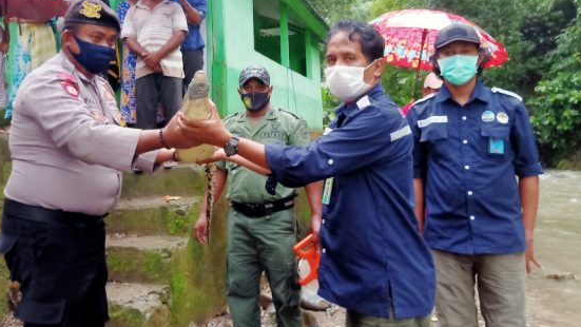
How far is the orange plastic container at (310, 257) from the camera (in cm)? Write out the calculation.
Opposite edges: (304, 237), (311, 281)
Actual span ≈ 24.2 cm
Span in pixels = sqrt((311 - 304)^2 + (281 - 237)^2) = 45 px
Focal length ≈ 590 px
Distance = focal length * actual span / span in pixels = 590 * 24.2 / 45 = 317.3 cm
